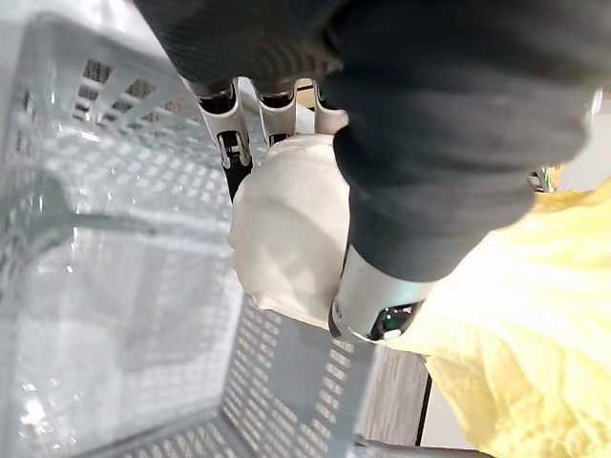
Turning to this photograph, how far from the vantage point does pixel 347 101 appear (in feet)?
0.183

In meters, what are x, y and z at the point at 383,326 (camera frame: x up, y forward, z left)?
(-0.030, 0.097, -0.023)

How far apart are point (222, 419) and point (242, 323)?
128 mm

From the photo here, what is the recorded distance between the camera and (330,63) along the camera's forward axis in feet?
0.200

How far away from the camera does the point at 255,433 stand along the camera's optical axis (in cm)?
35.5

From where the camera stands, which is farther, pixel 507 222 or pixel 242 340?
pixel 242 340

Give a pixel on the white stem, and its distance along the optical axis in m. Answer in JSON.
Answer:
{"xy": [285, 239], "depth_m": 0.125}

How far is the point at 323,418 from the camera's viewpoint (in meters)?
0.286

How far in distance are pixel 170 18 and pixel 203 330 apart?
0.378m

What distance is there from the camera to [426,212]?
59mm

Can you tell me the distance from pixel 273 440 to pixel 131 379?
0.175 m

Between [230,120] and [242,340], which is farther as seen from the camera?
[242,340]

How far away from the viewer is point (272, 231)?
127mm

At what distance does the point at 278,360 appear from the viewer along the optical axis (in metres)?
0.344

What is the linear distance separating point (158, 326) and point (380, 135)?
365mm

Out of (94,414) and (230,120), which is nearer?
(230,120)

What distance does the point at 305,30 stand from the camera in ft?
0.188

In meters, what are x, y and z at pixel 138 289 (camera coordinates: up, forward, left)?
(-0.056, 0.315, 0.190)
